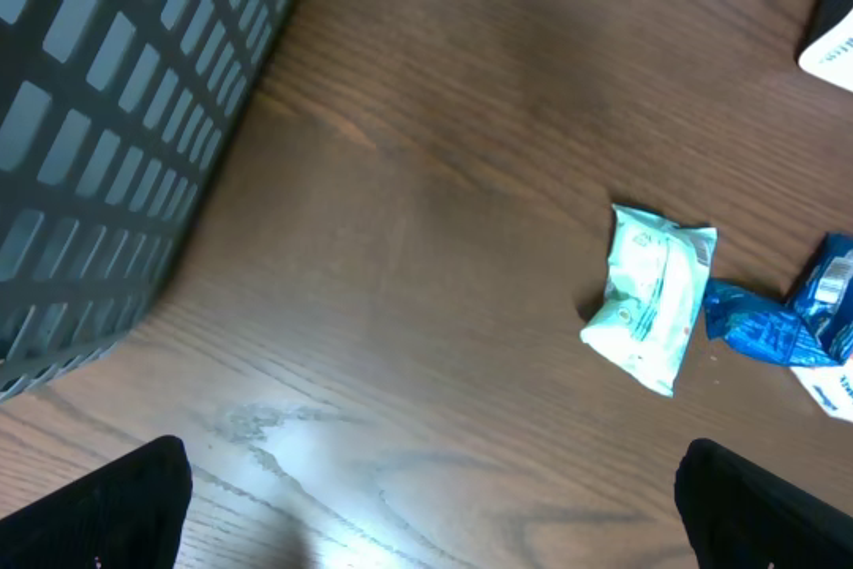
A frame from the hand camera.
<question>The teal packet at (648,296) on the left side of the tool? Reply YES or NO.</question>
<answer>NO</answer>
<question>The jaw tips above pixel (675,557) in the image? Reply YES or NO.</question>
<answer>YES.</answer>
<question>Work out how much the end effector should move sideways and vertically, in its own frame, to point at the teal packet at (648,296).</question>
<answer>Right 5.8 inches, then down 3.4 inches.</answer>
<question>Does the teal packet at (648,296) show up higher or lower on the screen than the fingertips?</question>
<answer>Higher.</answer>
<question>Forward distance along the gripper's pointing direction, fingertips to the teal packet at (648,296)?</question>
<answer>Roughly 9.4 inches.</answer>
